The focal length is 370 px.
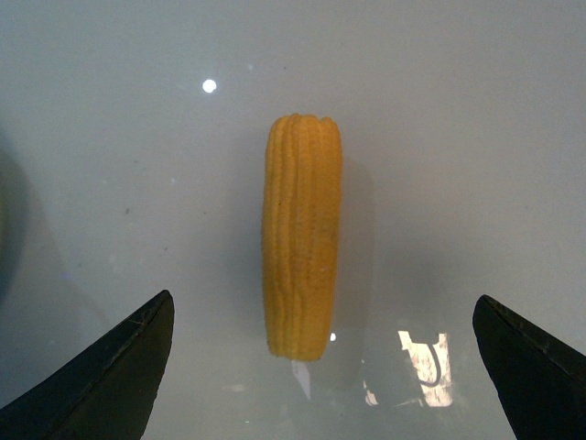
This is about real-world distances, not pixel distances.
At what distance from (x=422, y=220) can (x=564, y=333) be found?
4.45 inches

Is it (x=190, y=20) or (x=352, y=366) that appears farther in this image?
(x=190, y=20)

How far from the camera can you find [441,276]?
247 mm

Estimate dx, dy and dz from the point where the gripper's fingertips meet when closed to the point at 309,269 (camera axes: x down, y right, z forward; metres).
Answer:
(0.004, 0.002, 0.116)

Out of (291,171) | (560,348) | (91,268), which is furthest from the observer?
(91,268)

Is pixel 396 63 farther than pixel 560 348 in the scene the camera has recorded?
Yes

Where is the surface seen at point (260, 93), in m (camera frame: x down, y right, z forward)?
(-0.104, -0.026, 0.290)

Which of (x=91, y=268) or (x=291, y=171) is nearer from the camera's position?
(x=291, y=171)

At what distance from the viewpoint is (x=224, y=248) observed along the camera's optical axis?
0.275 m

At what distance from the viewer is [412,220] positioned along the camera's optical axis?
25.5 cm

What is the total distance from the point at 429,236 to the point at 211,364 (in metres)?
0.181

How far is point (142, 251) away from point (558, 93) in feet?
1.068

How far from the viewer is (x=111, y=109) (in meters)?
0.315

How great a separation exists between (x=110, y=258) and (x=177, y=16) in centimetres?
21.7

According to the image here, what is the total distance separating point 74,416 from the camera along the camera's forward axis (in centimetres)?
6.1

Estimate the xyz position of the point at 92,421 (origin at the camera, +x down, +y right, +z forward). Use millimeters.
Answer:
(36, -37, 66)

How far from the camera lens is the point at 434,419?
0.237m

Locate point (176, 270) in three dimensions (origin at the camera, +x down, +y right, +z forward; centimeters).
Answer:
(3.6, -9.0, 28.0)

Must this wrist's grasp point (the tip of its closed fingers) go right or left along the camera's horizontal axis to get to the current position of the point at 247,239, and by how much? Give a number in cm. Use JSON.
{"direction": "left", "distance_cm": 4.2}

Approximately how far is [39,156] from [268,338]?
0.264 metres

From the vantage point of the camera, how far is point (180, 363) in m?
0.269

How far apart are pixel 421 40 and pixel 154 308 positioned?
0.277 meters

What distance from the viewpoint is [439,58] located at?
0.269 metres

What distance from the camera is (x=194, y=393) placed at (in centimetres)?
26.5

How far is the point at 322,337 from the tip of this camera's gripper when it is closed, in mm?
132

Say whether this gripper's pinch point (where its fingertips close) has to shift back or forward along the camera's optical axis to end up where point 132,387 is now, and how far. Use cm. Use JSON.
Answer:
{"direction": "back", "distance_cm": 2.2}

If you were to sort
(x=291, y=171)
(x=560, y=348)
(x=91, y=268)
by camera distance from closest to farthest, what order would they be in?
(x=560, y=348) → (x=291, y=171) → (x=91, y=268)
